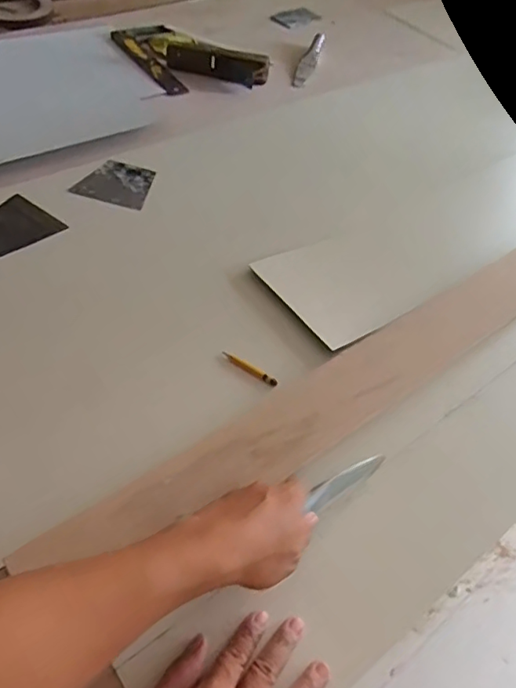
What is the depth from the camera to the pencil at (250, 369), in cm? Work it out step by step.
Edges: (222, 353), (277, 385)
Actual span parallel to the image plane ≈ 7.2 cm
Span in pixels = √((277 − 222)² + (385 − 353)²) = 64 px
Focal length ≈ 550 px
Distance from the camera = focal length × actual span / span in pixels = 550 × 7.2 / 64 = 61.9 cm
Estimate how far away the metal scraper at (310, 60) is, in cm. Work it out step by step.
Edges: (324, 33), (295, 87)
Actual span parallel to the image plane ≈ 12.7 cm
Span in pixels = √((324 − 295)² + (87 − 33)²) = 61 px
Distance from the camera = focal length × actual span / span in pixels = 550 × 12.7 / 61 = 114.5 cm
